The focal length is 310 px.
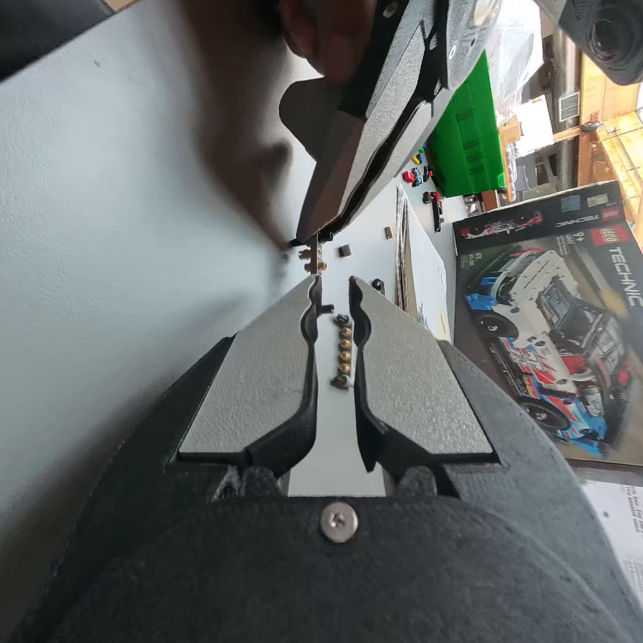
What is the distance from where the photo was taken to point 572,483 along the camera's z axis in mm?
58

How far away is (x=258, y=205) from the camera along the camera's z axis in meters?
0.157

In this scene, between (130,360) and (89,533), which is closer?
(89,533)

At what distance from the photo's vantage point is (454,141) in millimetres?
484

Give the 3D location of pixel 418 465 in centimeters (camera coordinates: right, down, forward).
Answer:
(2.0, 2.9, 6.4)

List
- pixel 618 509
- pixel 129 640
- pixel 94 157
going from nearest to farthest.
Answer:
pixel 129 640
pixel 94 157
pixel 618 509

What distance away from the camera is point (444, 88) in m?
0.164

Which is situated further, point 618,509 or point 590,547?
point 618,509

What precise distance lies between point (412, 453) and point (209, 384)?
52mm

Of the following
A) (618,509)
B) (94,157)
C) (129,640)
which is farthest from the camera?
(618,509)

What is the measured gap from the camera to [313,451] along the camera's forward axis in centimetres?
17.4

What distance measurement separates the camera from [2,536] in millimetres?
78

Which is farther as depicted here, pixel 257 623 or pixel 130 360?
pixel 130 360

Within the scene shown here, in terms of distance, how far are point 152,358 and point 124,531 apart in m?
0.063

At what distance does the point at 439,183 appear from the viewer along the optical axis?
55.0 centimetres

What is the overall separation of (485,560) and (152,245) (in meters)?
0.123

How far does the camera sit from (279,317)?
10.6 centimetres

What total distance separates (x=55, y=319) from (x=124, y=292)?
1.9cm

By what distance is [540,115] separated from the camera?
399.1 cm

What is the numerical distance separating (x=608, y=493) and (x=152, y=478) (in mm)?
582

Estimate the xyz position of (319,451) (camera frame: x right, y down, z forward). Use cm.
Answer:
(-0.1, 7.3, 17.9)

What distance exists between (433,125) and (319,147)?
8.4cm

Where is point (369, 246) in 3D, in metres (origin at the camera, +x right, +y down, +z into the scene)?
(0.042, -0.066, 0.264)
